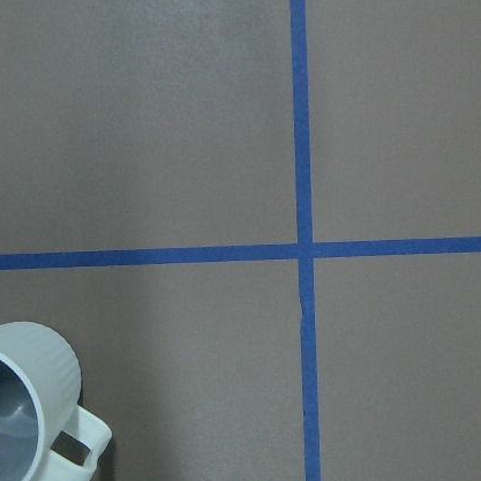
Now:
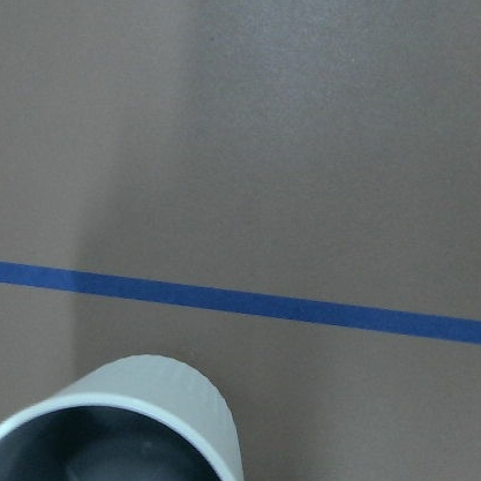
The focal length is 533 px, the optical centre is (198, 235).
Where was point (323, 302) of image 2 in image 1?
[52, 252]
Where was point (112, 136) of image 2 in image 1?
out of view
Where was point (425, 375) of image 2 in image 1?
[129, 292]
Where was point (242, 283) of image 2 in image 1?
out of view
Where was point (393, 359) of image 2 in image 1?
[106, 285]
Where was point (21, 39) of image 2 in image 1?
out of view
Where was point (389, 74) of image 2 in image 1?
[74, 80]
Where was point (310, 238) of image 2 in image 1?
[36, 207]
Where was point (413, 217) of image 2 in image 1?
[105, 182]
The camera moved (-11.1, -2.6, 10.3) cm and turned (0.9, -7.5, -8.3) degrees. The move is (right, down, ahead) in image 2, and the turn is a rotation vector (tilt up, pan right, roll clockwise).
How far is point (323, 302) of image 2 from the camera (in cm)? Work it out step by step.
Match in image 1: (52, 252)
Lens distortion: small
Corrected for the turn = (52, 252) rotated by (-0.9, 7.5, 8.3) degrees = (123, 244)
Shift in x = 123 - 323 = -200 px
Pixels from centre = 123 - 198 = -75 px
Depth = (focal length * move right - pixels from centre * move ahead) / shift = (533 * (-11.1) - (-75) * 10.3) / (-200) = (-5916.3 - (-772.5)) / (-200) = -5143.8 / (-200) = 25.7 cm
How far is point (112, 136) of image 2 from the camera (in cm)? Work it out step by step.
Match in image 1: out of view, so can't triangulate
Depth by eye ≈ 27.3 cm
